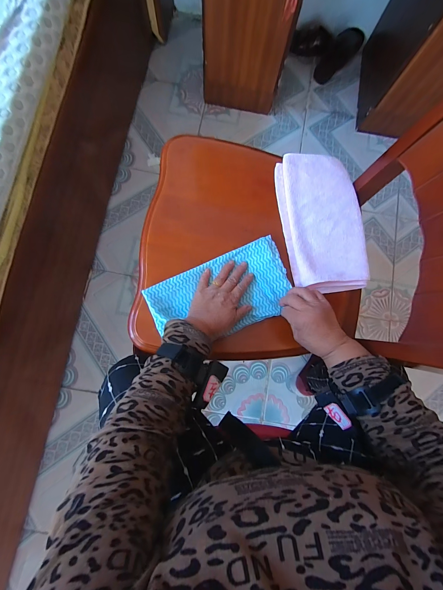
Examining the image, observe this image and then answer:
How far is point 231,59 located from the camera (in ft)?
2.623

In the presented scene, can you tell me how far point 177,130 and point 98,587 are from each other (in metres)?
1.138

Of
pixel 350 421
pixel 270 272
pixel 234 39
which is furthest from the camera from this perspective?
pixel 234 39

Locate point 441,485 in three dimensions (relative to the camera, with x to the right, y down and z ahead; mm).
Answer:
(221, 191, 255)

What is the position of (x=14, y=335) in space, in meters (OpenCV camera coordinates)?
(-0.453, 0.088, 0.554)

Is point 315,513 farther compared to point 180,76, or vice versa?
point 180,76

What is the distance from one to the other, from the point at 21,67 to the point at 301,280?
0.644 metres

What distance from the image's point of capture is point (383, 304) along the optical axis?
902 millimetres

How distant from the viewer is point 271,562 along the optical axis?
0.176 meters

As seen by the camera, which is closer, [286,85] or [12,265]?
[12,265]

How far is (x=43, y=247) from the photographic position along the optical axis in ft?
2.010

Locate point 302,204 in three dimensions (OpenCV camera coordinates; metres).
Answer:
(0.157, -0.174, 0.488)

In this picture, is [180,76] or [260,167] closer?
[260,167]

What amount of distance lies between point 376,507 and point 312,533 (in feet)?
0.185

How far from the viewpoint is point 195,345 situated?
0.355m

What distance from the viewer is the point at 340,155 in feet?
3.213

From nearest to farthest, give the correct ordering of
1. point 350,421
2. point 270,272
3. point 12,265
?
point 350,421 → point 270,272 → point 12,265

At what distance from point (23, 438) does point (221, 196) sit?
77.7 cm

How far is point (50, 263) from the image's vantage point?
651mm

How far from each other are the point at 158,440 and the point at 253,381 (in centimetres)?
59.4

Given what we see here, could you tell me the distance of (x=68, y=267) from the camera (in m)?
0.739

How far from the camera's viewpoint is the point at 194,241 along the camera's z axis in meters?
0.486

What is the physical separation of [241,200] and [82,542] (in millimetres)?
494
